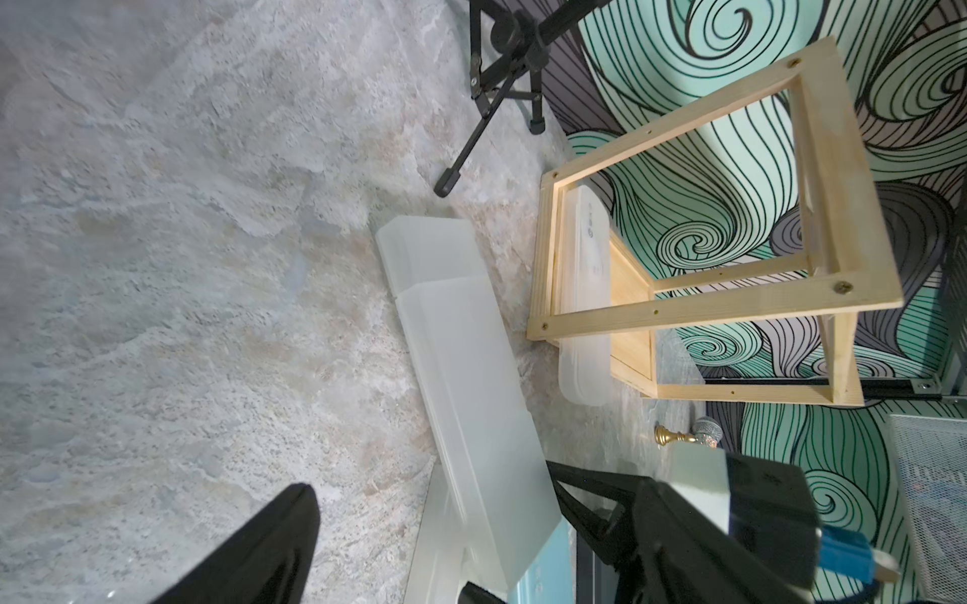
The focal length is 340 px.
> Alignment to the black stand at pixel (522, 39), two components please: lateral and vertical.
right: 0.033 m and up: 0.141 m
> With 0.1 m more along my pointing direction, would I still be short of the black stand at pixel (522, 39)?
yes
